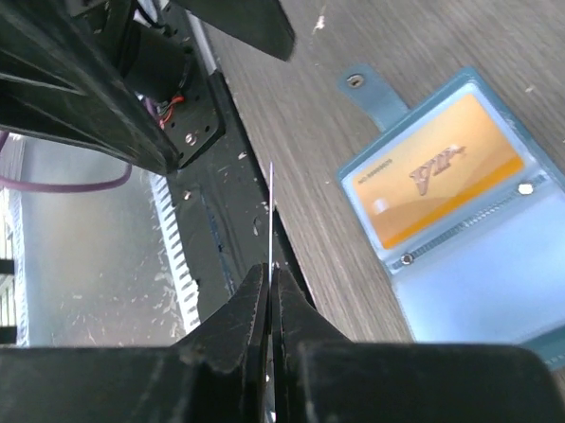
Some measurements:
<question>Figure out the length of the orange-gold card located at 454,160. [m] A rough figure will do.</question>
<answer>0.08 metres.</answer>
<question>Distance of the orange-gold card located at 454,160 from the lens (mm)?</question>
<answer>223 millimetres.</answer>
